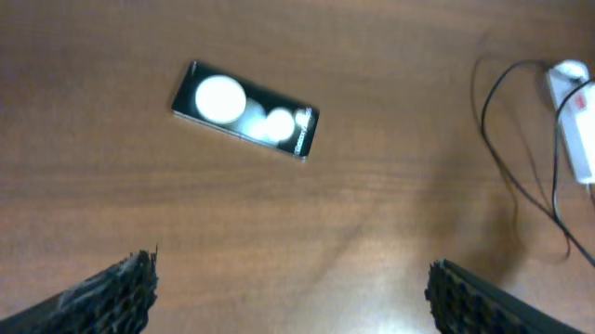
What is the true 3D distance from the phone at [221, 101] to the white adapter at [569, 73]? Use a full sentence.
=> The white adapter at [569, 73] lies at a distance from the phone at [221, 101] of about 57.8 cm.
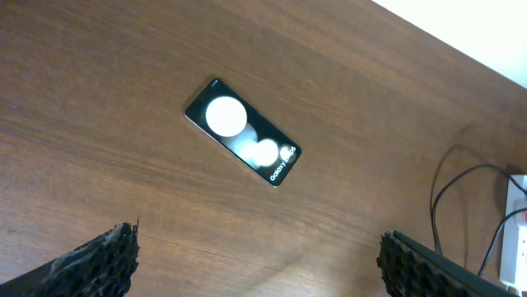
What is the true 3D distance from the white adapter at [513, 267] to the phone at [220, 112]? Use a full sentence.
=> The phone at [220, 112] lies at a distance from the white adapter at [513, 267] of about 57.6 cm.
